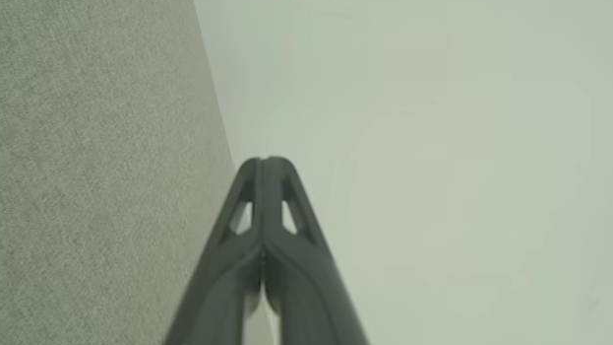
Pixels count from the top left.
Point <411, 299> appears at a camera distance of 749 mm.
Depth comparison of point <388, 109> and point <425, 297>: the farther is point <425, 297>.
In camera coordinates, point <79, 283> has a depth of 187 mm.
Taking depth into account, point <411, 299> and point <79, 283> are 628 mm apart.
Seen from the camera, point <363, 206> lies at a depth of 667 mm.
The distance between the lens and point <234, 9> is 543 mm.
Relative to the camera, point <126, 67> sits at a depth of 218 mm.
The vector from point <425, 297> to point <388, 109> has a length of 310 mm.
